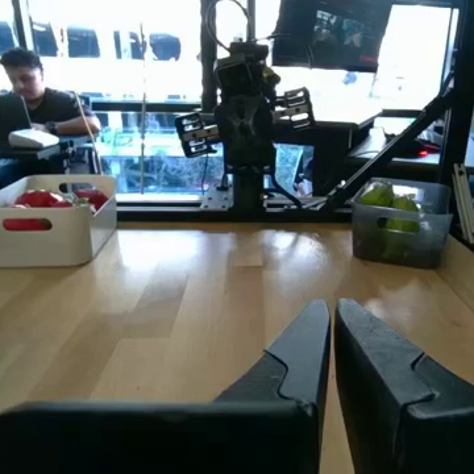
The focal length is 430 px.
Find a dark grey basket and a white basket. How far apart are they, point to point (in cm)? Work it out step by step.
Dark grey basket: at (410, 249), depth ≈ 59.8 cm
White basket: at (63, 245), depth ≈ 55.6 cm
Gap in the image plane ≈ 46.5 cm
Depth gap = 59.8 − 55.6 = 4.2 cm
Straight-line distance = √(gap in the image plane² + depth gap²) = √(46.5² + 4.2²) = 46.7 cm
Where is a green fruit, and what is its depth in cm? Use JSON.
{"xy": [377, 196], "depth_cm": 65.8}
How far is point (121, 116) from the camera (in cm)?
336.1
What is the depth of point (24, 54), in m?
2.333
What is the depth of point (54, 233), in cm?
54.5
